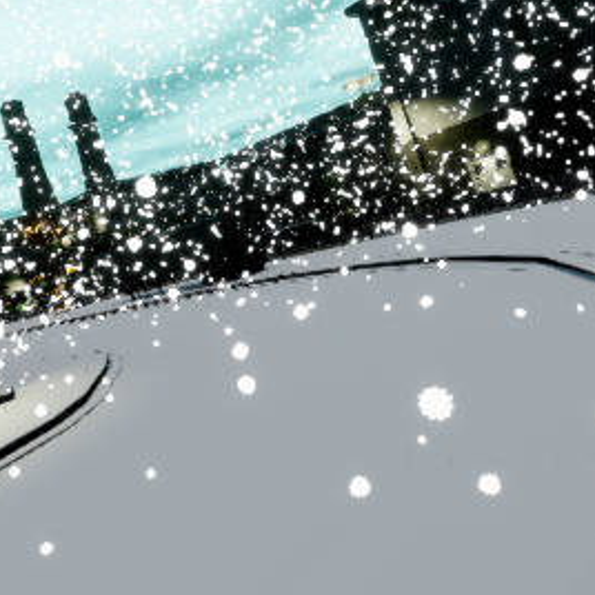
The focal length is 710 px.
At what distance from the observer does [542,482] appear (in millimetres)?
7329

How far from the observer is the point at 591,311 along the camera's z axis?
42.3 feet

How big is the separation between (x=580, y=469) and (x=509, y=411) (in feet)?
6.37

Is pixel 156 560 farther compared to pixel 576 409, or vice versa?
pixel 576 409

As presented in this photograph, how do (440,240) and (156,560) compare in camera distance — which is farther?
(440,240)

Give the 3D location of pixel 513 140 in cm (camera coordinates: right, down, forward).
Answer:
(1341, -1031, 4754)

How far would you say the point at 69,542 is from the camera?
8768 mm

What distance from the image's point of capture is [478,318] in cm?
1470

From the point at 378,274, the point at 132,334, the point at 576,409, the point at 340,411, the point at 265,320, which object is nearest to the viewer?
the point at 576,409

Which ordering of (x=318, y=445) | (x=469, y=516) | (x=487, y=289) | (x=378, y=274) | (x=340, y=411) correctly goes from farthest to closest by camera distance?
(x=378, y=274) > (x=487, y=289) > (x=340, y=411) > (x=318, y=445) > (x=469, y=516)

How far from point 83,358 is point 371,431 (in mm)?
16177

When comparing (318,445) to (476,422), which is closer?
(476,422)

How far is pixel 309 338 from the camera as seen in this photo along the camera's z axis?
17.5 m

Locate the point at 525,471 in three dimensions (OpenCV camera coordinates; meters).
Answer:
(2.08, 1.58, 7.68)

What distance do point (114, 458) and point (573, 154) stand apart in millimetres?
40007

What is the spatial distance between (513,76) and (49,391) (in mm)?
37644

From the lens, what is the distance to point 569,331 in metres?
12.1

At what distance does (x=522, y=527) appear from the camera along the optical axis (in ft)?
21.8

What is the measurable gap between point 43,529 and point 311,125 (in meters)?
63.4

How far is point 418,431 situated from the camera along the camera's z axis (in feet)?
31.1

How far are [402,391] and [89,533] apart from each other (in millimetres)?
4943

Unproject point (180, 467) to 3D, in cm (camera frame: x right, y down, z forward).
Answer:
(-175, 237, 1056)

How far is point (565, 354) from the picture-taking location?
1103cm
